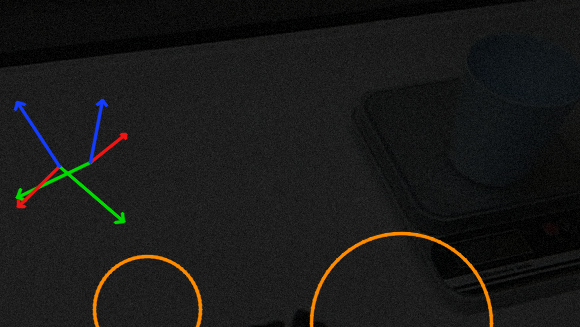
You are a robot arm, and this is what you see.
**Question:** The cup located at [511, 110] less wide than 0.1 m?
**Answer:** yep

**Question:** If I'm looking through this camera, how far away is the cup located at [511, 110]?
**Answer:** approx. 0.37 m

